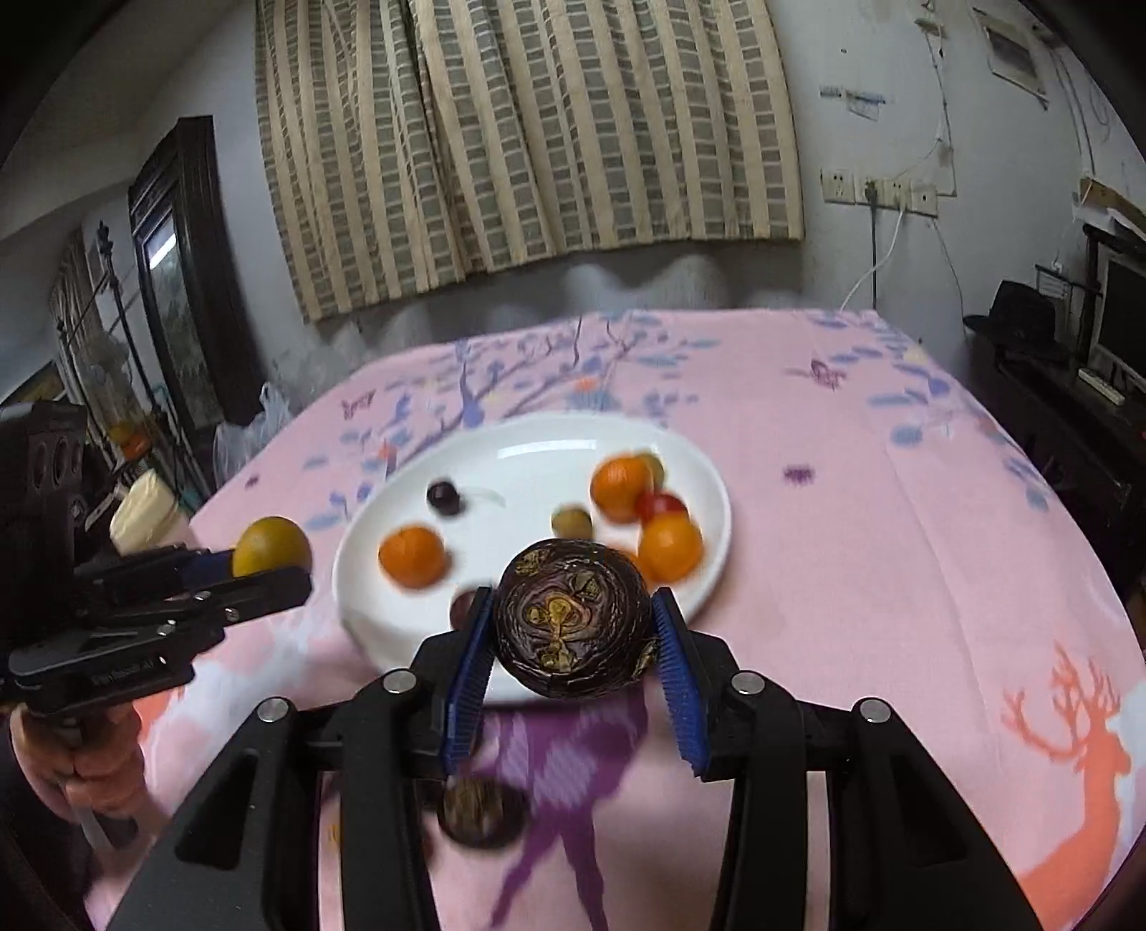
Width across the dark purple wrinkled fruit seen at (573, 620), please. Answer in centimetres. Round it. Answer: approx. 4 cm
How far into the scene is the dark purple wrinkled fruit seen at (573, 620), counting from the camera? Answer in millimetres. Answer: approx. 103 mm
